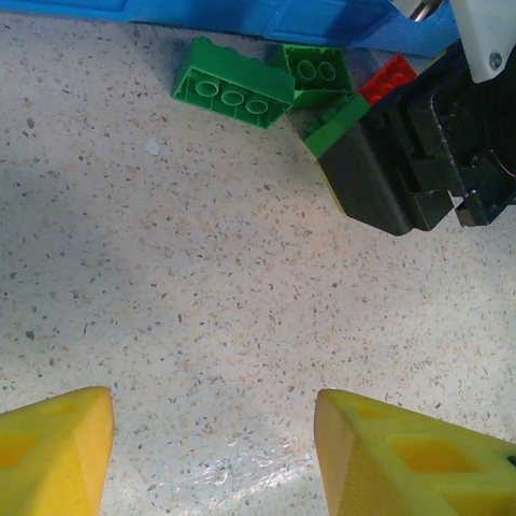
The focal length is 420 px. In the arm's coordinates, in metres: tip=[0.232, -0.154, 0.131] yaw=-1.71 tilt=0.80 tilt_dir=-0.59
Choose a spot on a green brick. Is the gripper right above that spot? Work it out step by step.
Green brick: pixel (232, 85)
Going straight down, the gripper lands at: (111, 381)
Gap right in the image ≈ 0.051 m
Gap up in the image ≈ 0.159 m
Image right, in the arm's axes = (cos(yaw), sin(yaw)) = (cos(-1.71), sin(-1.71)) = (-0.139, -0.990)
Image up, in the arm's axes = (-sin(yaw), cos(yaw)) = (0.990, -0.139)
Move = gap right × image right + gap up × image up = 0.051 × (-0.139, -0.990) + 0.159 × (0.990, -0.139) = (0.150, -0.073) m
Target = tip + move = (0.232, -0.154) + (0.150, -0.073) = (0.382, -0.227) m
Length of the move = √(0.150² + (-0.073)²) = 0.167 m
Lined up (within 0.02 m)? 0.167 ≥ 0.02, so no
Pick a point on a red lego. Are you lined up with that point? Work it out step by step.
Red lego: pixel (397, 72)
Going straight down, the gripper lands at: (111, 381)
Gap right in the image ≈ 0.180 m
Gap up in the image ≈ 0.205 m
Image right, in the arm's axes = (cos(yaw), sin(yaw)) = (cos(-1.71), sin(-1.71)) = (-0.139, -0.990)
Image up, in the arm's axes = (-sin(yaw), cos(yaw)) = (0.990, -0.139)
Move = gap right × image right + gap up × image up = 0.180 × (-0.139, -0.990) + 0.205 × (0.990, -0.139) = (0.178, -0.207) m
Target = tip + move = (0.232, -0.154) + (0.178, -0.207) = (0.410, -0.361) m
Length of the move = √(0.178² + (-0.207)²) = 0.273 m
Lined up (within 0.02 m)? 0.273 ≥ 0.02, so no
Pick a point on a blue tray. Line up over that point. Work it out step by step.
Blue tray: pixel (371, 24)
Going straight down, the gripper lands at: (111, 381)
Gap right in the image ≈ 0.138 m
Gap up in the image ≈ 0.212 m
Image right, in the arm's axes = (cos(yaw), sin(yaw)) = (cos(-1.71), sin(-1.71)) = (-0.139, -0.990)
Image up, in the arm's axes = (-sin(yaw), cos(yaw)) = (0.990, -0.139)
Move = gap right × image right + gap up × image up = 0.138 × (-0.139, -0.990) + 0.212 × (0.990, -0.139) = (0.191, -0.166) m
Target = tip + move = (0.232, -0.154) + (0.191, -0.166) = (0.423, -0.320) m
Length of the move = √(0.191² + (-0.166)²) = 0.253 m
Already lined up (within 0.02 m)? 0.253 ≥ 0.02, so no
